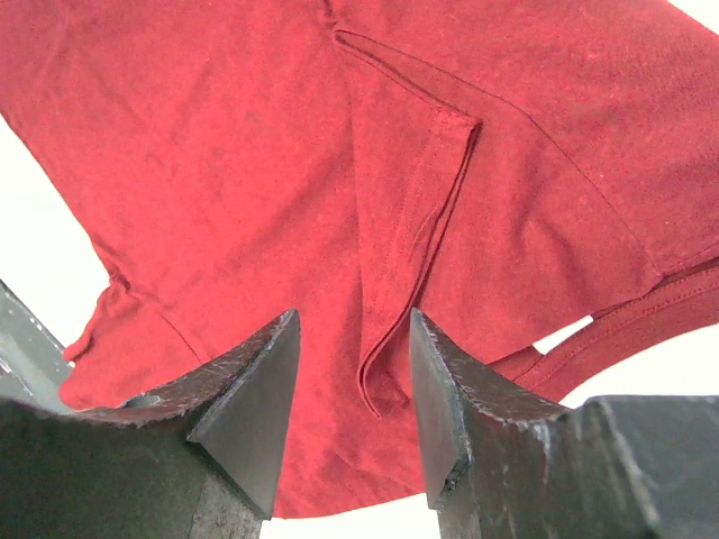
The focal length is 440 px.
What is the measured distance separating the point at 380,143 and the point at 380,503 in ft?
0.732

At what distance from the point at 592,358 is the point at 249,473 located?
0.644ft

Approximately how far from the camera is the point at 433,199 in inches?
9.70

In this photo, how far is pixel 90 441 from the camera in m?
0.044

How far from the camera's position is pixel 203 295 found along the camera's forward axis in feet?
1.051

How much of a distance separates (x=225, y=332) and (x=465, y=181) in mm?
197

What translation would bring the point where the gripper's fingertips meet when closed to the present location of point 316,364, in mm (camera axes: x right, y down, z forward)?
(-28, 44, 134)

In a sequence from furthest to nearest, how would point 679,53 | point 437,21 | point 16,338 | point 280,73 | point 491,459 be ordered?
point 16,338 > point 280,73 > point 437,21 > point 679,53 > point 491,459

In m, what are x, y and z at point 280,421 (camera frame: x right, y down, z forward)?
(-0.024, 0.041, 0.118)

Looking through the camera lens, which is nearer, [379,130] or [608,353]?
[608,353]

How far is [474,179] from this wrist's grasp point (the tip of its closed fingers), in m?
0.128

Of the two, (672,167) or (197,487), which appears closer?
(197,487)

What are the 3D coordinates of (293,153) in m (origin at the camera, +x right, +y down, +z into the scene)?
(-0.047, -0.072, 0.279)

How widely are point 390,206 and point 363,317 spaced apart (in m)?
0.068

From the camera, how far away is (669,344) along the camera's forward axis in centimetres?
21.3

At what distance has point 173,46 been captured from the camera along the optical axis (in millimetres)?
308

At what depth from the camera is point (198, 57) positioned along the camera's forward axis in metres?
0.301

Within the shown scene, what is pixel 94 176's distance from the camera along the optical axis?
13.87 inches

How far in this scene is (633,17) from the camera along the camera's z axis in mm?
205

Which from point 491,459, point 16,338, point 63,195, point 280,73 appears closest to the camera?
point 491,459

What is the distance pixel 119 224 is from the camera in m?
0.347

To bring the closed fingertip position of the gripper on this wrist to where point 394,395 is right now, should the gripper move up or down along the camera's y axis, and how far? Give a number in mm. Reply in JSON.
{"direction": "down", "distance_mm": 59}

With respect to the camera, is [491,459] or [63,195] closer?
[491,459]

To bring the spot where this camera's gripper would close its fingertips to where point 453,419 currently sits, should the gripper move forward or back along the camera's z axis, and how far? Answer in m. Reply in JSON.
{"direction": "back", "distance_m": 0.078}

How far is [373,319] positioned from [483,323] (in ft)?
0.205

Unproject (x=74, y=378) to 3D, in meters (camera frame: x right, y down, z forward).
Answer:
(-0.249, 0.095, 0.370)

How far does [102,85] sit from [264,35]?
6.04 inches
